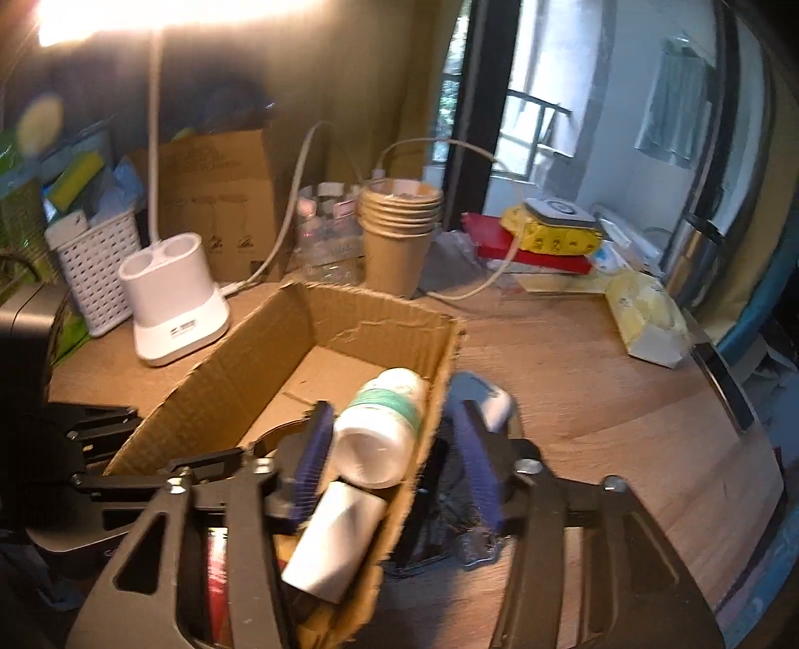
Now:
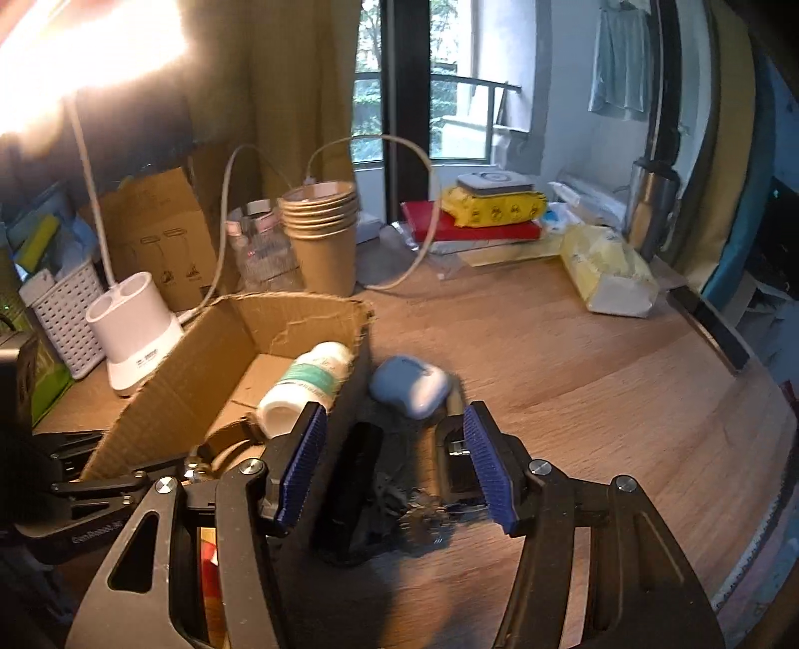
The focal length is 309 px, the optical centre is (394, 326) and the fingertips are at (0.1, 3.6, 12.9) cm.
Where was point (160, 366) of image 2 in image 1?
[216, 348]
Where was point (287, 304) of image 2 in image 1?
[367, 303]
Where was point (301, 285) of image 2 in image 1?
[360, 278]
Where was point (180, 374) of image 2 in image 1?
[236, 360]
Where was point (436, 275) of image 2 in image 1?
[494, 293]
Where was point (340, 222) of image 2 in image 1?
[422, 227]
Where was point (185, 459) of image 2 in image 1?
[240, 457]
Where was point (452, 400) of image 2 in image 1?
[512, 423]
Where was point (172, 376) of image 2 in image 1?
[228, 361]
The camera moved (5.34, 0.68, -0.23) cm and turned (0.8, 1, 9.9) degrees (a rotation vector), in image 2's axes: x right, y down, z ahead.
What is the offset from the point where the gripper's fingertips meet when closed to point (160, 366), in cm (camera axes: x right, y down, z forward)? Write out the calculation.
In image 1: (216, 348)
Lens distortion: too large to triangulate
Depth by eye ≈ 16.3 cm
Right of the camera ≈ -15.8 cm
Down from the camera ≈ 2.7 cm
Offset = (right, down, depth) - fingertips = (-15.8, 2.7, 16.3) - (0.1, 3.6, 12.9) = (-15.9, -0.9, 3.4) cm
Would the fingertips close on that exact spot? no
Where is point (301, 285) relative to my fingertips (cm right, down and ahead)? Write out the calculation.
In image 1: (360, 278)
Lens distortion: too large to triangulate
Depth by eye ≈ 33.5 cm
Right of the camera ≈ -10.5 cm
Down from the camera ≈ -4.7 cm
Offset = (right, down, depth) - fingertips = (-10.5, -4.7, 33.5) - (0.1, 3.6, 12.9) = (-10.6, -8.3, 20.6) cm
Would the fingertips close on that exact spot? no
